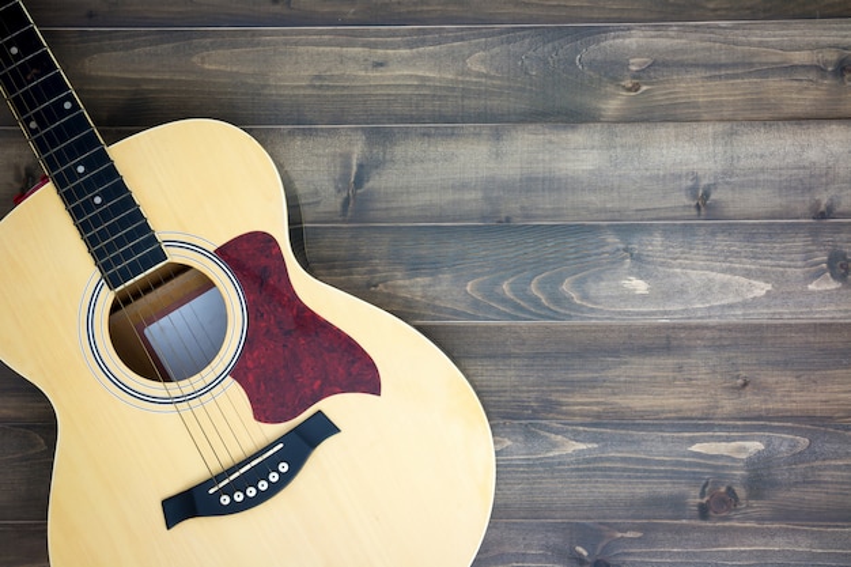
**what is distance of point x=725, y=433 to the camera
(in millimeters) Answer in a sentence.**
In camera coordinates, point x=725, y=433 has a depth of 1161 millimeters.

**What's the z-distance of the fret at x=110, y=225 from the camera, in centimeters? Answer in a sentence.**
The distance from the camera to the fret at x=110, y=225 is 104 centimeters.

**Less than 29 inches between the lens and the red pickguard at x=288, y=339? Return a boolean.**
False

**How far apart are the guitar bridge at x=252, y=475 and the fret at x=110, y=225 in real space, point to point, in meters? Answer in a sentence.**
The guitar bridge at x=252, y=475 and the fret at x=110, y=225 are 0.24 meters apart.

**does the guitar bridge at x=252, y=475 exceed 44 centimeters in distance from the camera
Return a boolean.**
True

